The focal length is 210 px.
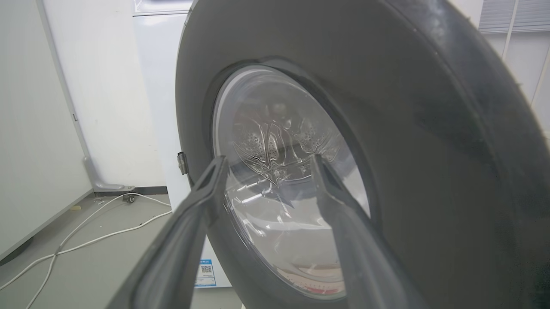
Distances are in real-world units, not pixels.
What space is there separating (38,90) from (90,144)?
0.327 meters

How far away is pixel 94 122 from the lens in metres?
1.009

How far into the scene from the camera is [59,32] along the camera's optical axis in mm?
850

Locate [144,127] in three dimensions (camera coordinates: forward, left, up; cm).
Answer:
(102.5, 63.0, 10.3)

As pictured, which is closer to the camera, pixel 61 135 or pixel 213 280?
pixel 213 280

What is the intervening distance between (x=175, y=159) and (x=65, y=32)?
92.9 cm

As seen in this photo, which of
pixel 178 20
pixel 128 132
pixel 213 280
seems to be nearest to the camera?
pixel 178 20

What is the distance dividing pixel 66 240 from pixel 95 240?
128 mm

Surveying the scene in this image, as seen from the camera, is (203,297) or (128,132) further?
(128,132)

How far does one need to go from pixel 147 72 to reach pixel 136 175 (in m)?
0.913

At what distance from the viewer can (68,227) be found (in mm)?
916

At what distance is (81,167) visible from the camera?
103.3cm

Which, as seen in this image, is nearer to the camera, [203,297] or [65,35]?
[203,297]

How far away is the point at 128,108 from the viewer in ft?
3.245

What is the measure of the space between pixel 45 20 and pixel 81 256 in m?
0.978

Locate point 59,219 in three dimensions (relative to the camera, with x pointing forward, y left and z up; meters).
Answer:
(0.965, 1.025, -0.345)

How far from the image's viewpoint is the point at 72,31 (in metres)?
0.853

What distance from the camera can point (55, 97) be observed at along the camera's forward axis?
2.898ft

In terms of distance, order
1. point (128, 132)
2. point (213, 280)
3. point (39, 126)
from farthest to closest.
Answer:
point (128, 132) → point (39, 126) → point (213, 280)

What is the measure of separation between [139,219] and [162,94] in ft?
2.658

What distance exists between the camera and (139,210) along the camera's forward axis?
1.033 metres

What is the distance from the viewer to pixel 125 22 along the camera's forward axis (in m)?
0.851

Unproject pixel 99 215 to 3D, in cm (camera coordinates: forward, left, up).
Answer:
(100.5, 85.2, -32.8)
